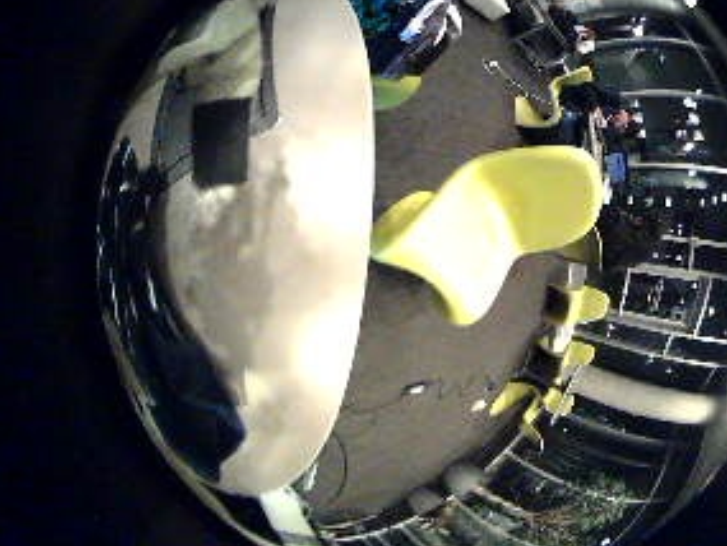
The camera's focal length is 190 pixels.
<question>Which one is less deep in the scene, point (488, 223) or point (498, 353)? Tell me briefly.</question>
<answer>Point (488, 223), I think.</answer>
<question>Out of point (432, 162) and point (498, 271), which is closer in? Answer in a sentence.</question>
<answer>Pretty sure it's point (498, 271).</answer>
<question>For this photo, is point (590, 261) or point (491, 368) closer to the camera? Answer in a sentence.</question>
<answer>Point (590, 261) is the nearer one.</answer>
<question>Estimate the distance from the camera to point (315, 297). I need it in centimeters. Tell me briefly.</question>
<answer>Close to 17.0 cm.</answer>
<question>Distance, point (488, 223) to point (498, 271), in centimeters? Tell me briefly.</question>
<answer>Approximately 21.8 cm.</answer>
